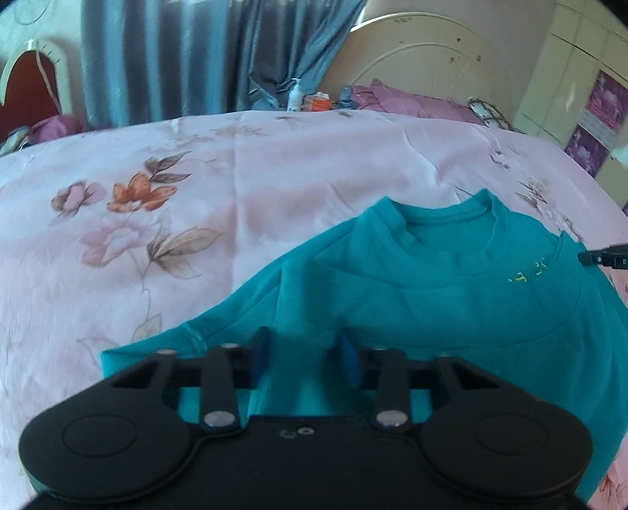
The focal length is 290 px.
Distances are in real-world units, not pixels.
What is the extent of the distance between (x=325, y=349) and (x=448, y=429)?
0.318 ft

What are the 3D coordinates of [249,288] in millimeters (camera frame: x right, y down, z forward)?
(-34, 13, 170)

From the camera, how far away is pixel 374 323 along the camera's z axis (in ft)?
0.552

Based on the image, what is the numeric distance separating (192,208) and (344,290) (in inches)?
4.73

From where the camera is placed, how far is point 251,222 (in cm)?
20.0

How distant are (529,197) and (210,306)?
47.8 cm

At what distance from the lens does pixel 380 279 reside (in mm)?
192

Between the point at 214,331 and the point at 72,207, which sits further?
the point at 72,207

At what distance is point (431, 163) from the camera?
0.329 m

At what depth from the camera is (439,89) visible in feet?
5.014

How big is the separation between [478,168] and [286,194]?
1.048 ft

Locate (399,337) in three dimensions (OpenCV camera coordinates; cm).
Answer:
(5.5, 4.3, 16.4)

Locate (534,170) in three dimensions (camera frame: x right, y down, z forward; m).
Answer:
(0.479, -0.200, 0.450)

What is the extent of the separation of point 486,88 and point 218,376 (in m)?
2.484

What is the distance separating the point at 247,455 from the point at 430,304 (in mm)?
166

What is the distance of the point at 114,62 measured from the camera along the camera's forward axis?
781 millimetres

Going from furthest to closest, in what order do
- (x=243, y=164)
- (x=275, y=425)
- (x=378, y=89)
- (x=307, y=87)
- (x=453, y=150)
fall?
(x=378, y=89) > (x=307, y=87) > (x=453, y=150) > (x=243, y=164) > (x=275, y=425)

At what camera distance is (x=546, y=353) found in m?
0.168

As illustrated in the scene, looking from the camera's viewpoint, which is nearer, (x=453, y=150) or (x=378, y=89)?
(x=453, y=150)

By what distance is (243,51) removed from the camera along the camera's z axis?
101.0cm

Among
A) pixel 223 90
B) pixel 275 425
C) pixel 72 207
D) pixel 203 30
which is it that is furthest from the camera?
pixel 223 90

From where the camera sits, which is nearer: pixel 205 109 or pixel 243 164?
pixel 243 164

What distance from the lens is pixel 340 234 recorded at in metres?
0.211
